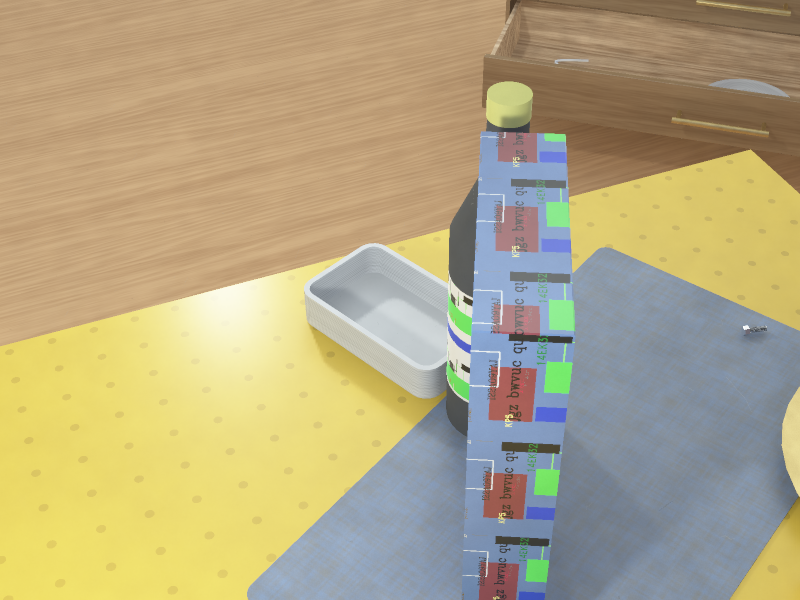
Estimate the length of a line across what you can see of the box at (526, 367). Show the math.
Real size ≈ 5.3 cm
Opposite edges: (470, 365), (571, 369)
Size in pixels = √((571 - 470)² + (369 - 365)²) = 101 px
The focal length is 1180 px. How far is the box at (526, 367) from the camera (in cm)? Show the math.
Distance = focal length × real size / size in pixels = 1180 × 5.3 / 101 = 61.9 cm
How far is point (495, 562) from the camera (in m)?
0.736
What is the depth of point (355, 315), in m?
1.054
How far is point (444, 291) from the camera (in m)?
1.039
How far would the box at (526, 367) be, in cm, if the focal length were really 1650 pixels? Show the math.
Distance = focal length × real size / size in pixels = 1650 × 5.3 / 101 = 86.6 cm
